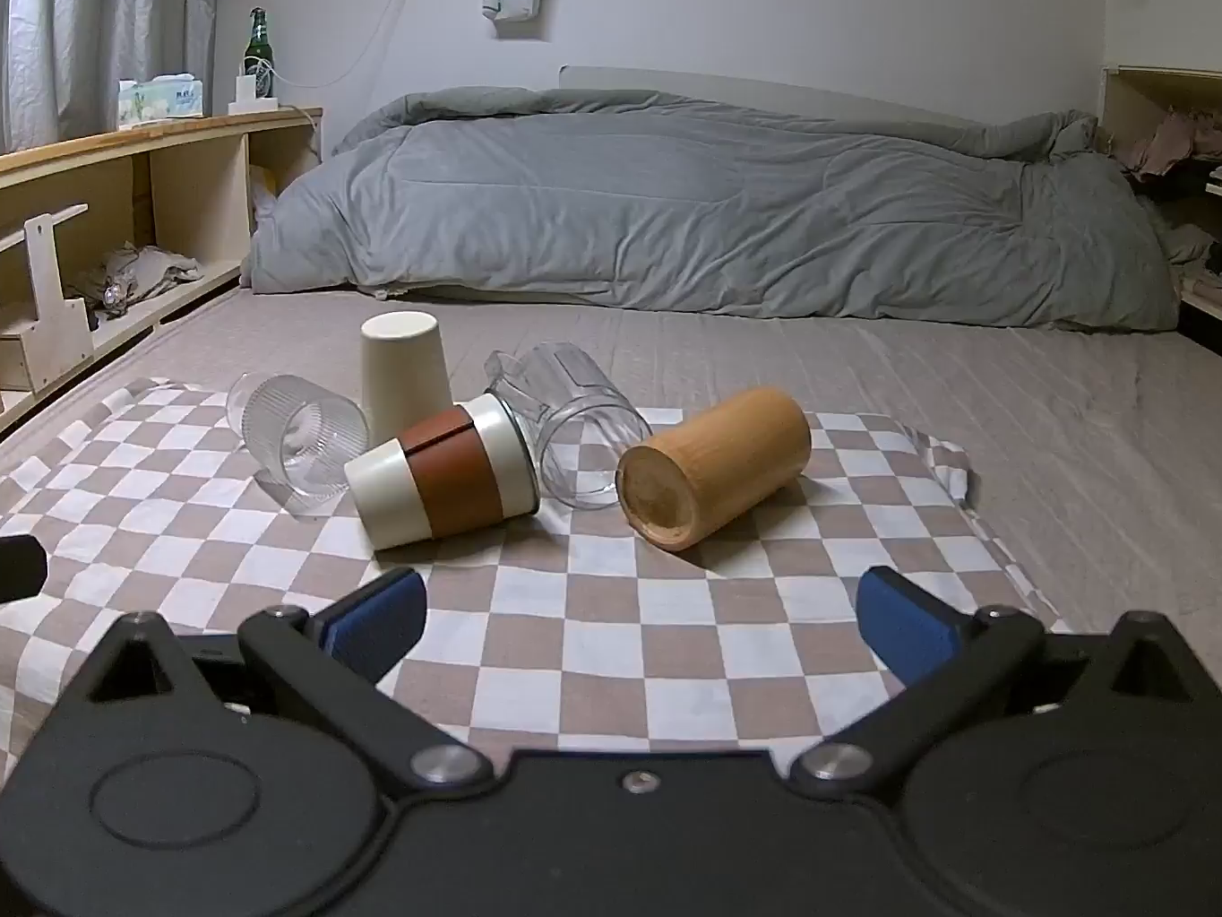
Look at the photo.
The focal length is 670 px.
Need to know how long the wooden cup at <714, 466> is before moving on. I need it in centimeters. ~13.3 cm
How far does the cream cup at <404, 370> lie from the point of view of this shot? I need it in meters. ~0.416 m
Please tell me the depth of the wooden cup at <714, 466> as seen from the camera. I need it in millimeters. ~372 mm
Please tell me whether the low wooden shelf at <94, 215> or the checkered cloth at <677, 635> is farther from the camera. the low wooden shelf
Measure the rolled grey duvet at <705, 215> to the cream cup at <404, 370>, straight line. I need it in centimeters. ~76.7 cm
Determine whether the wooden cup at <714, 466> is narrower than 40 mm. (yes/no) no
